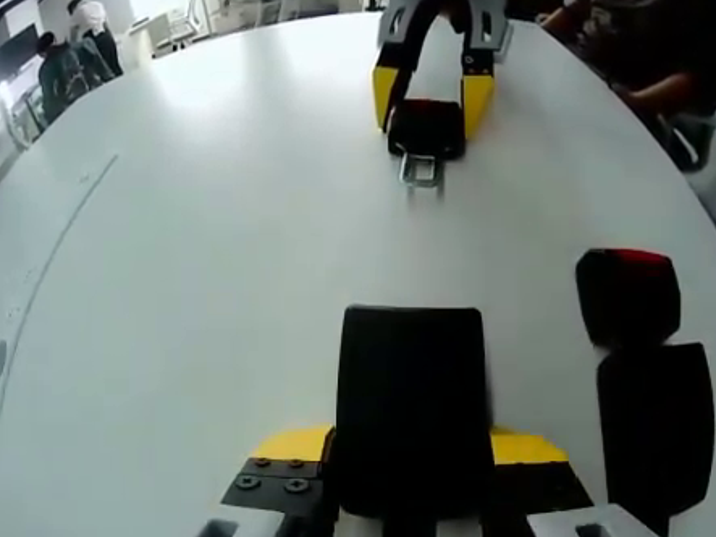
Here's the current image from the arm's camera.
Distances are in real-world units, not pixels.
(1) I want to know how far pixel <495, 47> is from pixel <369, 38>.
Solution: Straight line: 11.9 inches.
(2) What's the depth to pixel <369, 38>?
Solution: Looks like 16.3 inches.
(3) Has pixel <435, 264> got more than 10 inches of space between it and the camera?
Solution: No
(4) What's the z-distance of pixel <236, 181> from the camera?
Solution: I'd estimate 9.2 inches.
(5) I wonder if pixel <608, 169> is further away from the camera than pixel <128, 156>.
Solution: No
(6) Out of pixel <294, 5> and pixel <495, 47>, which is closer in?
Solution: Pixel <495, 47>, by the look of it.
